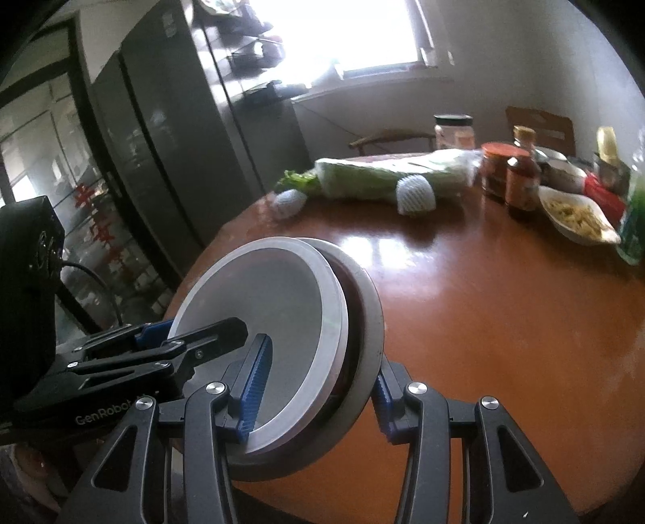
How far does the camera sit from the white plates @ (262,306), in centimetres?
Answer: The z-distance from the camera to the white plates @ (262,306) is 15.3 centimetres.
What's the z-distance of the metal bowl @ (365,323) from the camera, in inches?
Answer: From where the picture was taken, the metal bowl @ (365,323) is about 4.0 inches away.
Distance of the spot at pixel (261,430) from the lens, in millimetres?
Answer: The range from the camera to the spot at pixel (261,430) is 74 millimetres.
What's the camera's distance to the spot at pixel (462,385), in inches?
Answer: In this image, the depth of the spot at pixel (462,385) is roughly 6.8 inches.
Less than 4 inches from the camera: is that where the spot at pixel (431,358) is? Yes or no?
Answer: No.
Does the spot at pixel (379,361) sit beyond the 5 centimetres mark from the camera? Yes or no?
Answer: Yes.
